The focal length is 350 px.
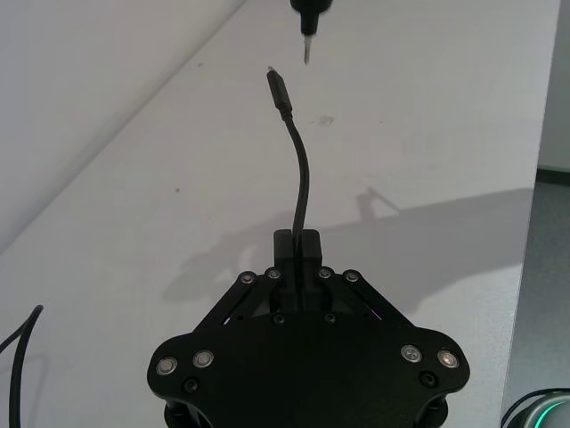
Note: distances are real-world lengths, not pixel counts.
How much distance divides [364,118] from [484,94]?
0.133m

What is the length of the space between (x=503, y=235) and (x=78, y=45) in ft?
1.727

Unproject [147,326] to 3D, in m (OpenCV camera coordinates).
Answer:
(-0.117, 0.100, 0.295)

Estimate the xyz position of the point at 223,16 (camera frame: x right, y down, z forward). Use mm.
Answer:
(-137, -416, 755)

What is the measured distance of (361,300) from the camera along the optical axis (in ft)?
0.457

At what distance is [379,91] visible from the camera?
0.431 m

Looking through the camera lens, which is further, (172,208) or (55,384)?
(172,208)

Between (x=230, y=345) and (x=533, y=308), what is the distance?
1.051 metres

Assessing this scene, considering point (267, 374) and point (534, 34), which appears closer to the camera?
point (267, 374)

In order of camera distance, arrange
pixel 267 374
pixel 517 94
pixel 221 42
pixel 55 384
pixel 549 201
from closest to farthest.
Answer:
pixel 267 374, pixel 55 384, pixel 517 94, pixel 221 42, pixel 549 201

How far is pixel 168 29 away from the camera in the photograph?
0.609m

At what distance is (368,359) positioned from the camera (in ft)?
0.328

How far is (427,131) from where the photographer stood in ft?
1.196

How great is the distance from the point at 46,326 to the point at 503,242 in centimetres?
38.5

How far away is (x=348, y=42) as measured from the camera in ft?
1.746

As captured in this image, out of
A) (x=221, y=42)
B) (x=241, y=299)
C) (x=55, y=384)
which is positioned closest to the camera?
(x=241, y=299)

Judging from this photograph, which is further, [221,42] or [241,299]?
[221,42]

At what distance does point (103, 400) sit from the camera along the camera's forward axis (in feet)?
0.846

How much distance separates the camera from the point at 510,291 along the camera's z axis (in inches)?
9.19

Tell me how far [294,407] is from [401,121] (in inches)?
13.90

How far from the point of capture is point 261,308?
139 mm

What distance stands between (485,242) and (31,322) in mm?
384

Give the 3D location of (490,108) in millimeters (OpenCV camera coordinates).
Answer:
(216, -106, 369)
